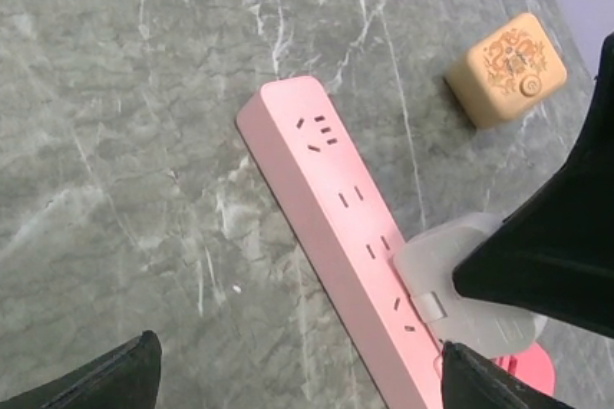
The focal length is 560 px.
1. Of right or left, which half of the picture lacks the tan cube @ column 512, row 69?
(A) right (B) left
B
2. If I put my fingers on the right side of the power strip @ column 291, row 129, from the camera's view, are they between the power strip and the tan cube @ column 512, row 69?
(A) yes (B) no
A
